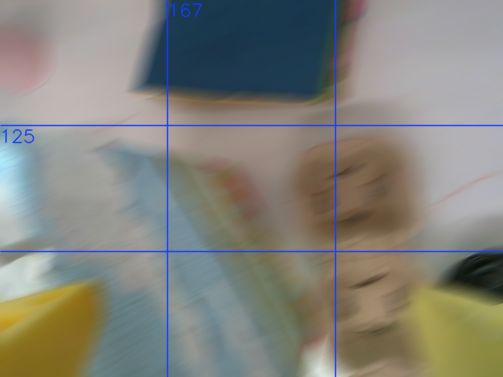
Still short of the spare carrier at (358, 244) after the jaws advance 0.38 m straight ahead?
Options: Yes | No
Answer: No
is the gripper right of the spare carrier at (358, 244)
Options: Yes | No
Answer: No
